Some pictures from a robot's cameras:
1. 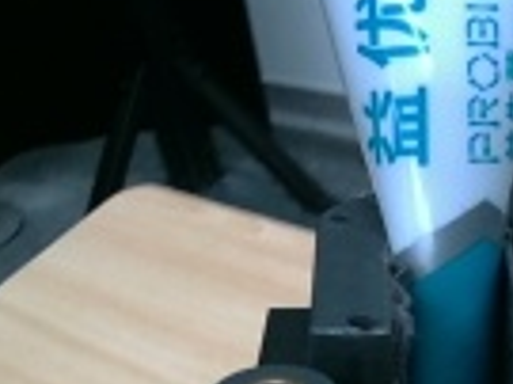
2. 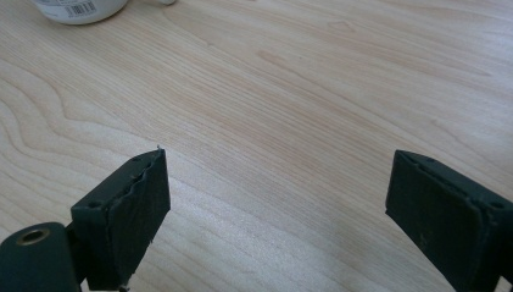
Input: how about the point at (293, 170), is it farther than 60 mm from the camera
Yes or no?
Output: yes
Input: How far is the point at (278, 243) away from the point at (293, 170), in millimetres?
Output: 38 mm
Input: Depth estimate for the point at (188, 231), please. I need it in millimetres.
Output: 124 mm
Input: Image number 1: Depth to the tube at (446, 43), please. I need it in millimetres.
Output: 83 mm
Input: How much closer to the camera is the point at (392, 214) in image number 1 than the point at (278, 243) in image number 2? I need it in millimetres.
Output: 32 mm
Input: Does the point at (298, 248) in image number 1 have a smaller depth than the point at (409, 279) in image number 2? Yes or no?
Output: no
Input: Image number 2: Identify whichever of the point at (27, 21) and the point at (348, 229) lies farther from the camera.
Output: the point at (27, 21)
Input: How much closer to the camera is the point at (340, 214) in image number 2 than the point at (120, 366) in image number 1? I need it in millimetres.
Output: 341 mm
